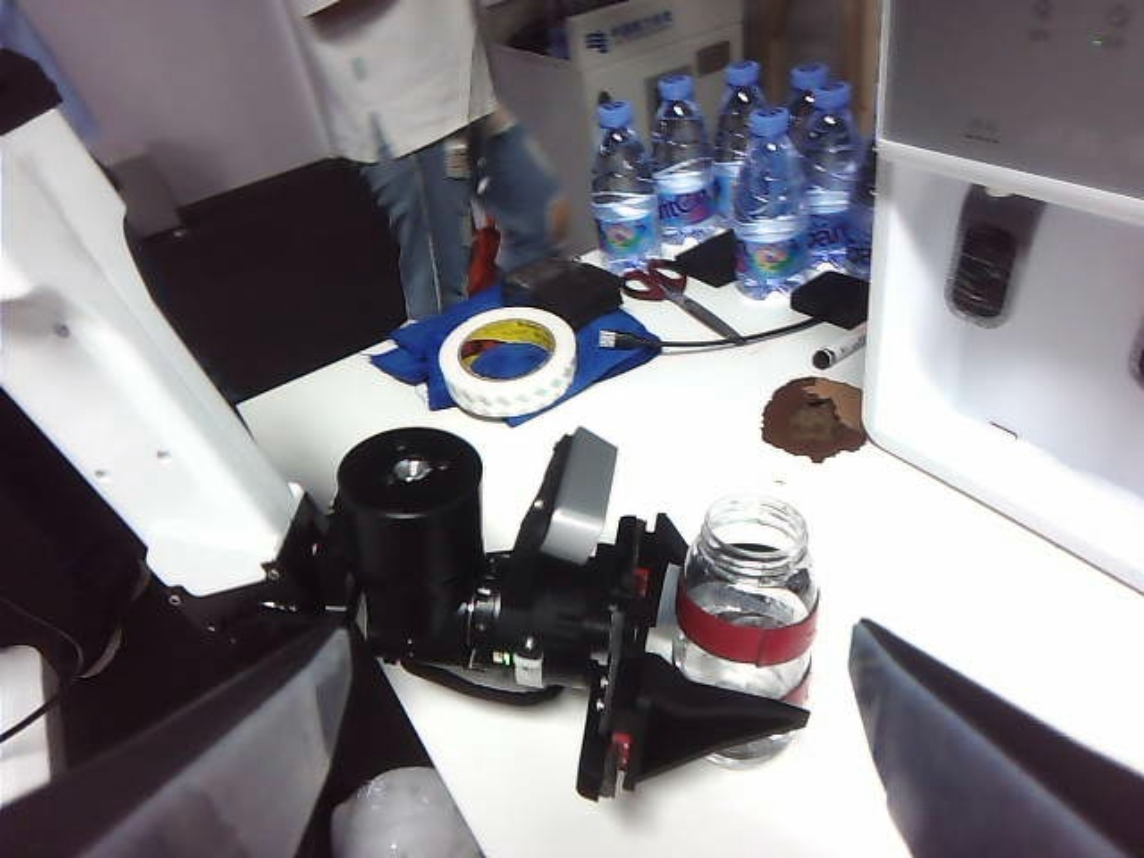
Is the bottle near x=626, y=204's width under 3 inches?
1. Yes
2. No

1

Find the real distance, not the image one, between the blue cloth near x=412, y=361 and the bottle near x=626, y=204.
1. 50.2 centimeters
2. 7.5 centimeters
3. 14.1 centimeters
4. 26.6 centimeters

4

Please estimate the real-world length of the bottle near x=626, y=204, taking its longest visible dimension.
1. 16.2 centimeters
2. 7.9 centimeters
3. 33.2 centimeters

1

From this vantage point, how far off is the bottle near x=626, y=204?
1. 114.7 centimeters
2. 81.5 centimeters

2

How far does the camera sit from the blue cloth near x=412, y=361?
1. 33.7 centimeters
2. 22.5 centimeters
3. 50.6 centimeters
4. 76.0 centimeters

4

